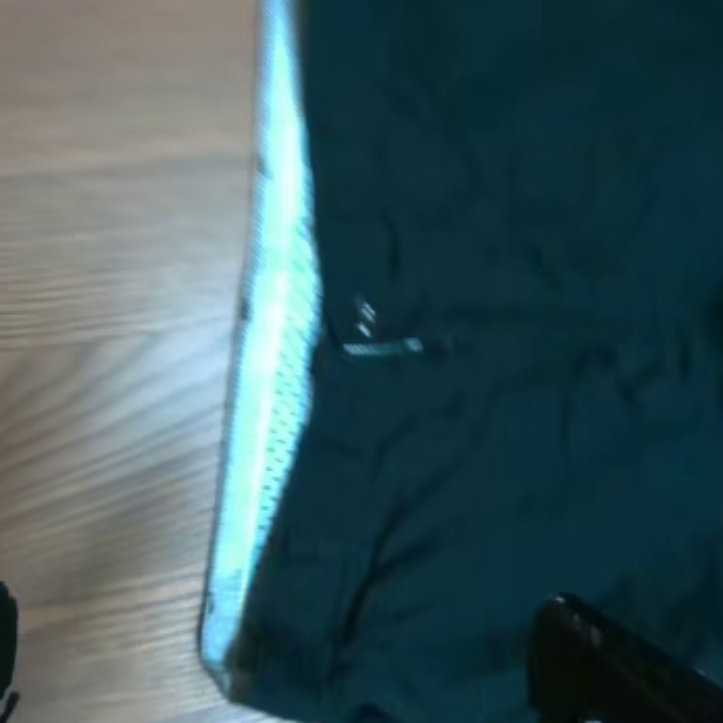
Check whether the dark fabric at (x=630, y=194) lies right of the TCP. Write 1 for yes and 0 for no.
Answer:
1
Along the tool's pointing axis, how far past the tip is the dark fabric at (x=630, y=194) (inches)? No need to be exact.
Answer:
14 in
